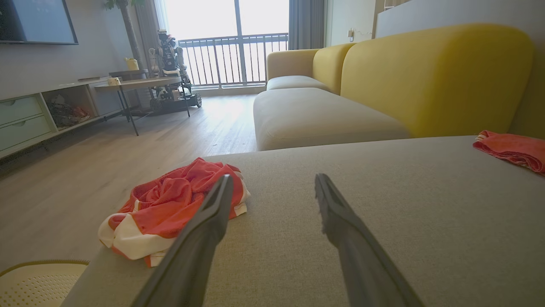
distance camera pixel column 142, row 248
0.25m

How far do you reckon the railing located at column 238, row 59 is from the grey curtain located at column 304, row 18?
1.33m

Which of these two is further from the camera: pixel column 97, row 91, the railing located at column 238, row 59?
the railing located at column 238, row 59

